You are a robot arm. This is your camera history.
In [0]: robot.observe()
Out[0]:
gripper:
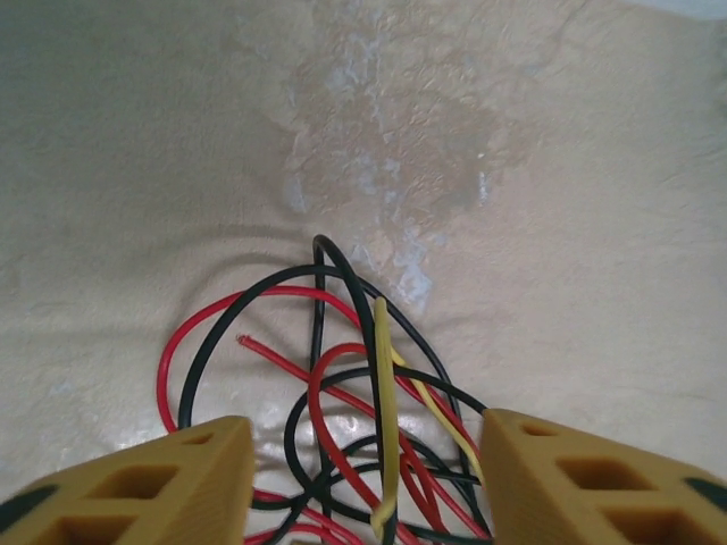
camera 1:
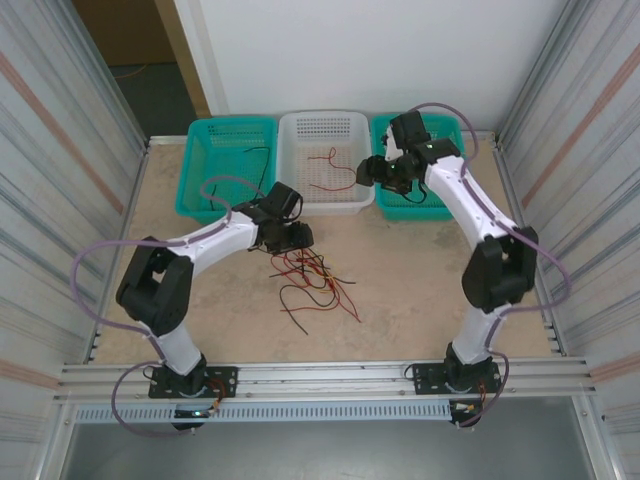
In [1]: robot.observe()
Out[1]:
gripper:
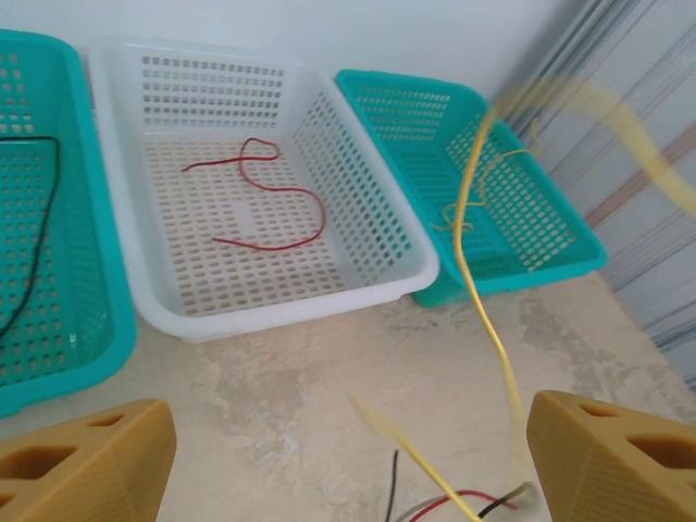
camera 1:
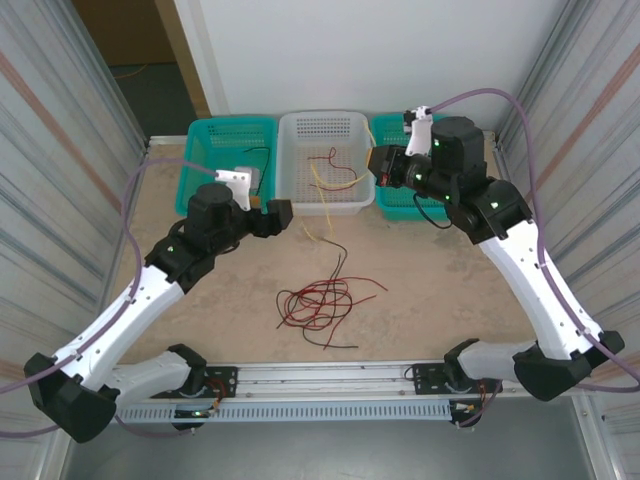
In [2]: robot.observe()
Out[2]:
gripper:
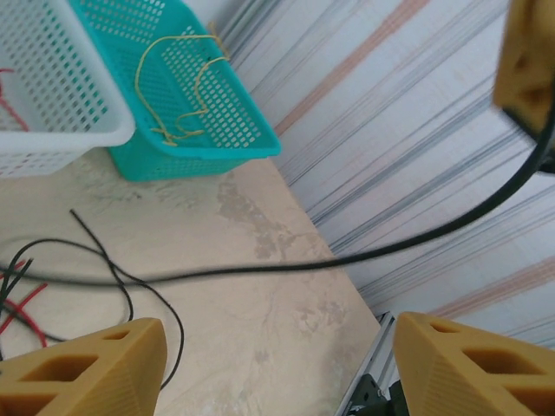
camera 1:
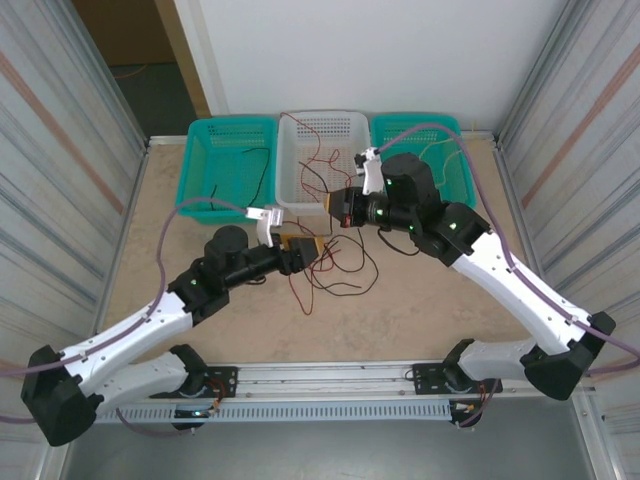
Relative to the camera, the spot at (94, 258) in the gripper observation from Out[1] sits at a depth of 302mm.
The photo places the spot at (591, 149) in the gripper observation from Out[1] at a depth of 736mm.
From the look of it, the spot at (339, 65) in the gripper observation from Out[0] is 139mm from the camera.
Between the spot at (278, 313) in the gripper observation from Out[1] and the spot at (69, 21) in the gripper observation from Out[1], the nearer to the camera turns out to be the spot at (278, 313) in the gripper observation from Out[1].
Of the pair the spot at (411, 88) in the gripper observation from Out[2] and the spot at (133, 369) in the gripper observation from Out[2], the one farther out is the spot at (411, 88) in the gripper observation from Out[2].
